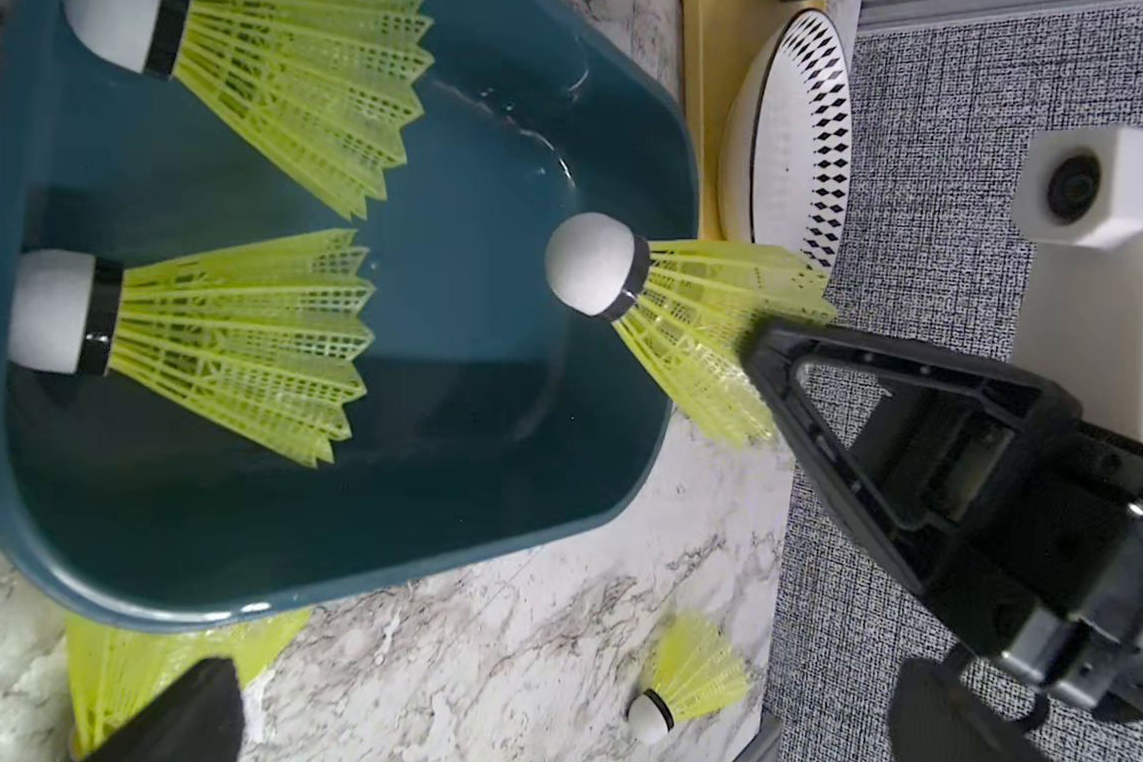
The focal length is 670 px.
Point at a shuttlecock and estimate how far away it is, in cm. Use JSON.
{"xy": [304, 59], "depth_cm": 16.4}
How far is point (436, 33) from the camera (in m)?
0.22
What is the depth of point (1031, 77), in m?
0.64
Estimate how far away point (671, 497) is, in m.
0.46
